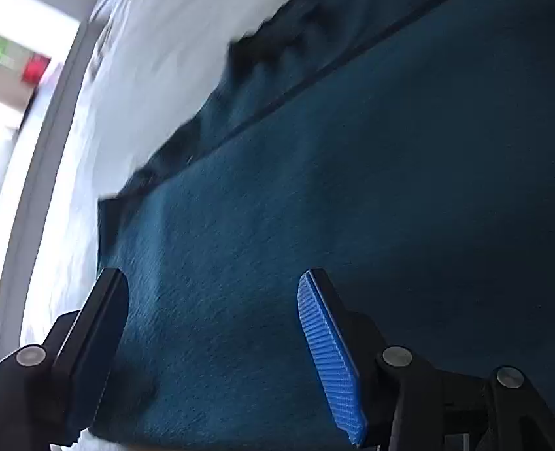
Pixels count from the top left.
Question: Of the two, the spot at pixel x=468, y=59 and the spot at pixel x=184, y=398, which one is farther back?
Answer: the spot at pixel x=184, y=398

Question: Of the two, the spot at pixel x=202, y=302 and the spot at pixel x=384, y=49, which one is farther back?
Answer: the spot at pixel x=202, y=302

Question: Of the two, the spot at pixel x=542, y=49 and the spot at pixel x=236, y=316, which one is farther back?
Answer: the spot at pixel x=236, y=316

